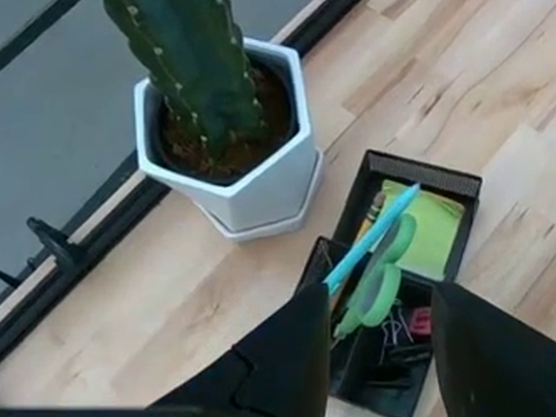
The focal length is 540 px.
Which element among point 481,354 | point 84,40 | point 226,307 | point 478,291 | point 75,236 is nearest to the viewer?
point 481,354

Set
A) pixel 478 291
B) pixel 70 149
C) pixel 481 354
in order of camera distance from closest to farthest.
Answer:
pixel 481 354 < pixel 478 291 < pixel 70 149

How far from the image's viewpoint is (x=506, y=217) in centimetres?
47.1

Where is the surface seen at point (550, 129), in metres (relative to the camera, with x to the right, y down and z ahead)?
(0.262, -0.077, 0.496)

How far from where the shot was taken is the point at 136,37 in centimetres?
31.8

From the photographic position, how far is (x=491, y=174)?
49.0 centimetres

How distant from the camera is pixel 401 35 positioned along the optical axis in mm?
572

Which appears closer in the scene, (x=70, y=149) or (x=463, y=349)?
(x=463, y=349)

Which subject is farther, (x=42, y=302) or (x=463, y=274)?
(x=42, y=302)

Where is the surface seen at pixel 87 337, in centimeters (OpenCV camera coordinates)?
(-17.3, 11.9, 51.6)

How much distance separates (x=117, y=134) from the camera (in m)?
1.703

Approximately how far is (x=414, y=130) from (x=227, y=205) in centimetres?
22.1

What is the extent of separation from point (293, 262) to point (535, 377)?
43.9 centimetres

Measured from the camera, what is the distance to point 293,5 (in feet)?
5.571

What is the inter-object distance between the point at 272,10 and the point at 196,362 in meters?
1.438

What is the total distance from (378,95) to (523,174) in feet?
0.540

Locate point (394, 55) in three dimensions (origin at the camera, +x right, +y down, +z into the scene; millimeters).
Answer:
(125, -162, 564)

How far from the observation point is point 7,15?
6.585 feet

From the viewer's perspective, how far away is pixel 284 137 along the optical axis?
16.54 inches

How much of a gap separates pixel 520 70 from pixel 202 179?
344 millimetres

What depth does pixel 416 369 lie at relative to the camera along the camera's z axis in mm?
435

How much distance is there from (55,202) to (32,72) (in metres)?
0.514

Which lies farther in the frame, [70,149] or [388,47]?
[70,149]
